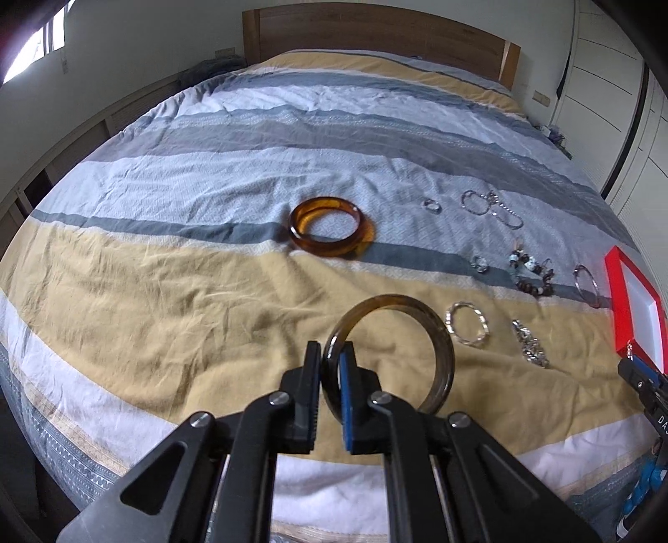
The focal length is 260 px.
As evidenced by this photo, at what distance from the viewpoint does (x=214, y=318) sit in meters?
0.18

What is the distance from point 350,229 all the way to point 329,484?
0.22 m

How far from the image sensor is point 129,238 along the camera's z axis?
0.756ft

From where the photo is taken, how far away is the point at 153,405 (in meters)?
0.14

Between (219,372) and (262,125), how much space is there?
0.46 m

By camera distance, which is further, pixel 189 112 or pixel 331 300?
pixel 189 112

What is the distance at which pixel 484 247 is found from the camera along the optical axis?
0.806 ft

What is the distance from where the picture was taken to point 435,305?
0.645ft

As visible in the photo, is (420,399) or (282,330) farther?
(282,330)

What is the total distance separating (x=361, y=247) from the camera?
9.21 inches

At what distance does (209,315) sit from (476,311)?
220 millimetres

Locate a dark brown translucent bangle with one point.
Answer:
(443, 347)

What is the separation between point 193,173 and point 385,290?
0.31m

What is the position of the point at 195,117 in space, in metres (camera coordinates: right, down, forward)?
(-0.356, -0.431, 0.503)

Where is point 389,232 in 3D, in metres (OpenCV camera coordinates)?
(0.058, -0.048, 0.244)

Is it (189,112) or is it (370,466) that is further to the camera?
(189,112)

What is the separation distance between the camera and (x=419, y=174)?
12.61 inches

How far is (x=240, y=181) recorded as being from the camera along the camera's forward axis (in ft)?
0.96
